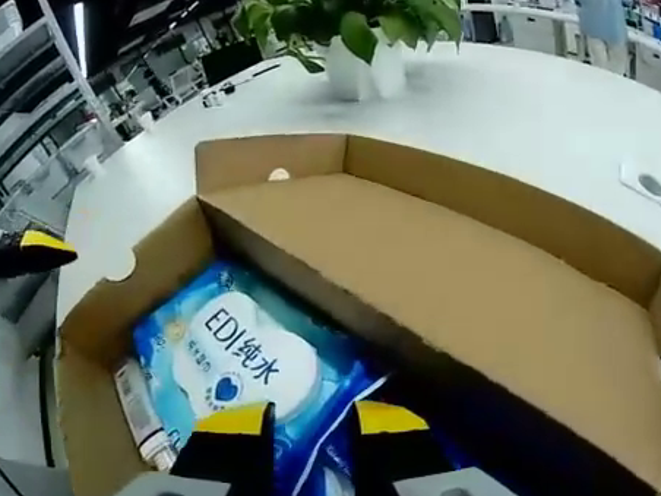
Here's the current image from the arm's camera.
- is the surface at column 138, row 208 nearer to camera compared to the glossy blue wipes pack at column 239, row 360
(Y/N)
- N
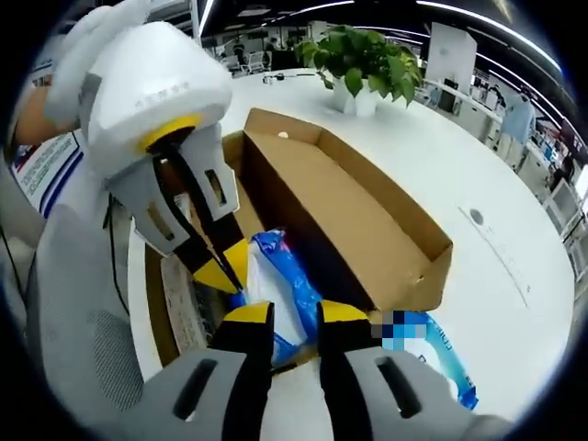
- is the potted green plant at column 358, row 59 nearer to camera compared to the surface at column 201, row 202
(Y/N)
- N
